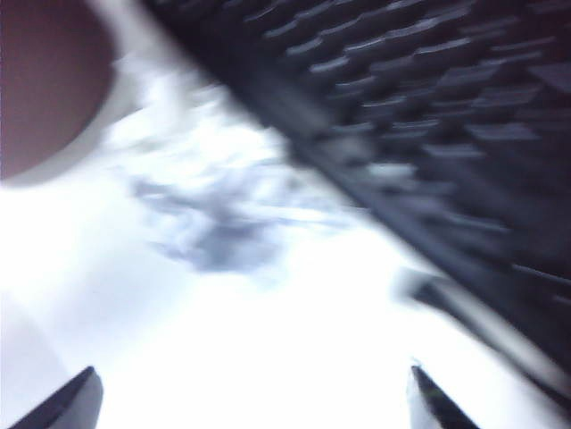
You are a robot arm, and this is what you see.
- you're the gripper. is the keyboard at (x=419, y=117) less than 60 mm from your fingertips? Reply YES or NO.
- NO.
